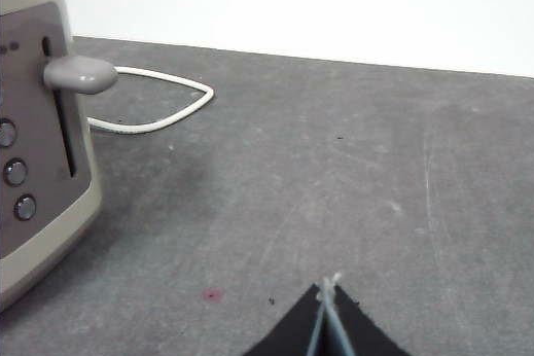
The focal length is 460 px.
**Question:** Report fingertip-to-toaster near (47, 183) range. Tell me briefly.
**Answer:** About 19.1 cm.

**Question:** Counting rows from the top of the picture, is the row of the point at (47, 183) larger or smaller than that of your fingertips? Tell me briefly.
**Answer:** The row number is smaller for the point at (47, 183).

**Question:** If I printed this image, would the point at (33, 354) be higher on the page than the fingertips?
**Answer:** No.

